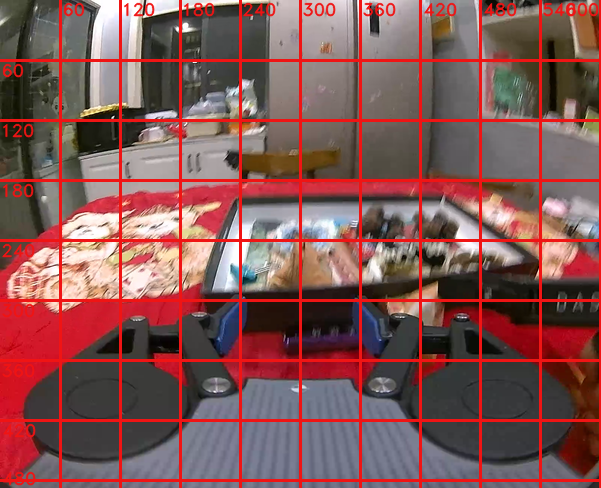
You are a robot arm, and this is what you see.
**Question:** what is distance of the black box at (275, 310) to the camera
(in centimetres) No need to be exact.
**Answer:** 20

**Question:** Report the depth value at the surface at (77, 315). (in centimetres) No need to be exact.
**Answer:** 20

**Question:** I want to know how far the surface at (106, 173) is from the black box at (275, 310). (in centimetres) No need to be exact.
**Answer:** 195

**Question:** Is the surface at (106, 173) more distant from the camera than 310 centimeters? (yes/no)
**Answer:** No

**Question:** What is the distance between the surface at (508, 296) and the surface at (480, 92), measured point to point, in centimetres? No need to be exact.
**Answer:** 142

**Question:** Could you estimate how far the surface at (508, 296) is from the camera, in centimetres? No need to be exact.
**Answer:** 11

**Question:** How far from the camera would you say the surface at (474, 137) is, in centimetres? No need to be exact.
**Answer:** 115

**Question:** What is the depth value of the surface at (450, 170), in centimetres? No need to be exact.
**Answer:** 137

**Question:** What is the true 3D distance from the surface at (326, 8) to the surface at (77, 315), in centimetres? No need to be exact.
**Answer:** 154

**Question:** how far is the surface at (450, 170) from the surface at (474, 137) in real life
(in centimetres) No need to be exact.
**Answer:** 27

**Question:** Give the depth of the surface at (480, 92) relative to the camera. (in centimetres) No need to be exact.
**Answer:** 103

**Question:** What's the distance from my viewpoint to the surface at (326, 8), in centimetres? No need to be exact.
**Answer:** 107

